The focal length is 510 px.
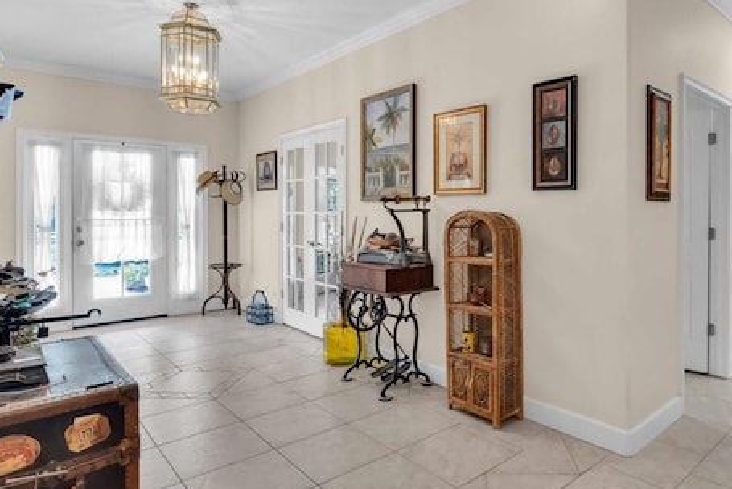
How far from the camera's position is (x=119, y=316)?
6.16 m

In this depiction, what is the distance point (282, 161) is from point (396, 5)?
2.48 m

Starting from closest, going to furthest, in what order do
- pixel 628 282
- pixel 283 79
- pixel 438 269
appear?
pixel 628 282 < pixel 438 269 < pixel 283 79

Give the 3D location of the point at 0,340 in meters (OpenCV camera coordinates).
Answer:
(-1.64, 0.43, 2.56)

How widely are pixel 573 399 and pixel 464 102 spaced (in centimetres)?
199

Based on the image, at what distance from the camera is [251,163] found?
6419 millimetres

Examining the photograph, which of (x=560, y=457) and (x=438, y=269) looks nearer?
(x=560, y=457)

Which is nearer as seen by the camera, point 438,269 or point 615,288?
point 615,288

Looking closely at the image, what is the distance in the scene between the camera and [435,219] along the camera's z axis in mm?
3669

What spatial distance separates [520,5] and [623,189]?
1.32 m

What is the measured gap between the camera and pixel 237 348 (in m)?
4.93

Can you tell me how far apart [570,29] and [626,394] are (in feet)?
6.61

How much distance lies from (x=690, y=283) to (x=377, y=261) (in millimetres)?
2493

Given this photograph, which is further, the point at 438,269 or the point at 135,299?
the point at 135,299

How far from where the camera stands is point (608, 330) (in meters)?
2.61

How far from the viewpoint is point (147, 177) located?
625 centimetres

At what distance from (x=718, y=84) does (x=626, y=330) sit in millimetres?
2102

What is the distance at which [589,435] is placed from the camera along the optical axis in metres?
2.73

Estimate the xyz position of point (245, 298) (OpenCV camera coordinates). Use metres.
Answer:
(-1.48, 0.66, 6.68)

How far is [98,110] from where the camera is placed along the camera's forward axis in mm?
5872

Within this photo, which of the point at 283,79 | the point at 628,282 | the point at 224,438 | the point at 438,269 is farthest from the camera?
the point at 283,79

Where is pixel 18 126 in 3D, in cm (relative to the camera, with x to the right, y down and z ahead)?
(-344, -120, 548)

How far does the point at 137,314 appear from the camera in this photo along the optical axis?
627cm
